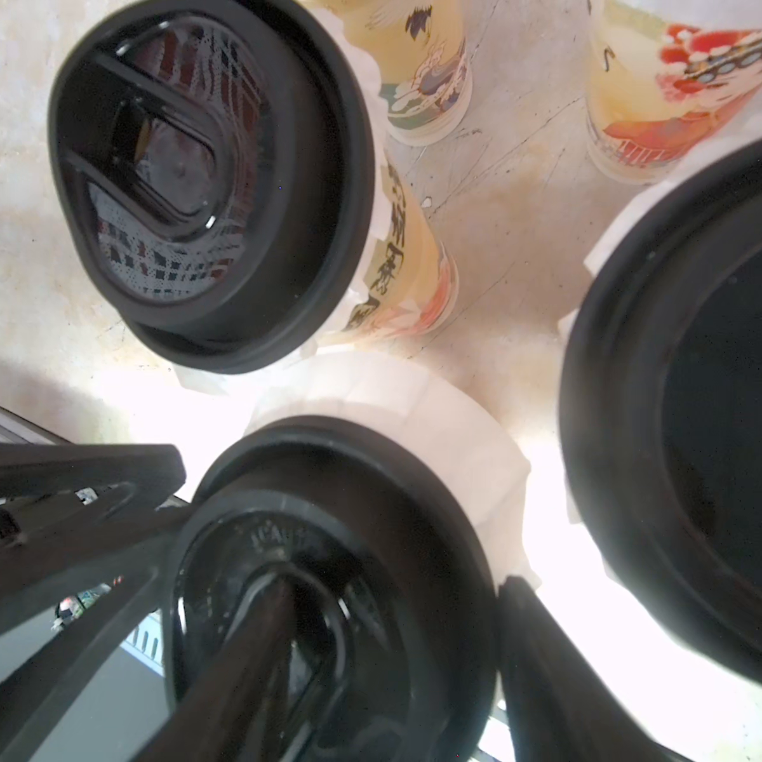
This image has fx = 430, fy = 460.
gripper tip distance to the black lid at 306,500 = 3.4cm
